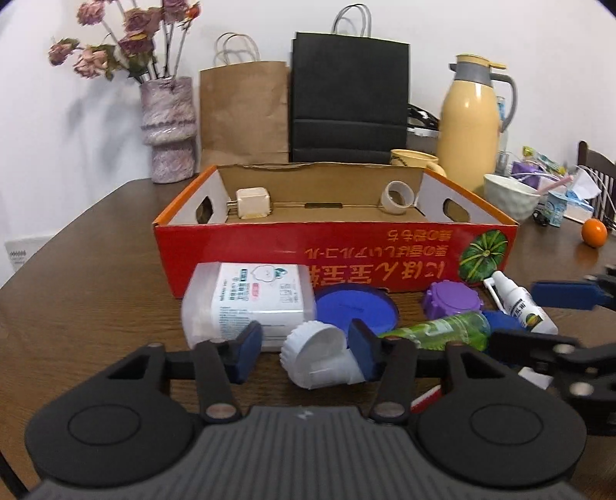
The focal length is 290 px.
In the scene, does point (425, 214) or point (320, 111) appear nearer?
point (425, 214)

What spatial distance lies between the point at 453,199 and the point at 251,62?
0.507 metres

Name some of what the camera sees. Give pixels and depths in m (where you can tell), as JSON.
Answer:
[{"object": "white spray bottle", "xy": [520, 304], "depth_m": 0.195}, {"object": "white cap", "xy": [316, 358], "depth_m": 0.151}, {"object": "clear plastic case", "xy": [246, 304]}, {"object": "green bottle", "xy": [443, 331], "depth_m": 0.163}, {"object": "purple cap", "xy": [452, 300], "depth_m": 0.212}, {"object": "yellow jug", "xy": [472, 119], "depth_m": 0.442}]

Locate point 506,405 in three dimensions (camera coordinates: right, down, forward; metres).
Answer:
(0.049, 0.037, 0.050)

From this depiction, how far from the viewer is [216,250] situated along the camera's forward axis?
216mm

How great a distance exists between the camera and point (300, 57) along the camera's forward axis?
48.3 centimetres

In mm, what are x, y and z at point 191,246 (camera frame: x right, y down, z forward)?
(-90, -8, 212)

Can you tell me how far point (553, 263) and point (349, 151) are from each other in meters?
0.451

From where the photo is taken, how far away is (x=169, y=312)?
8.68 inches

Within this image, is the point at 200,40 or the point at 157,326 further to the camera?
the point at 200,40

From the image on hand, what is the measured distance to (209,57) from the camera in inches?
21.12

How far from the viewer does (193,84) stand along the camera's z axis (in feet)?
1.856

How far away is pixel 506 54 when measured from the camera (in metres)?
0.542

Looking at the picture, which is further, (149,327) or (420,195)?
(420,195)

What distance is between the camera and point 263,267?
203 millimetres

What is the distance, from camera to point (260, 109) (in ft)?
1.833

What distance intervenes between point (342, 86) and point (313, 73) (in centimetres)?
6.4

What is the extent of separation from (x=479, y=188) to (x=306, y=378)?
53.7cm
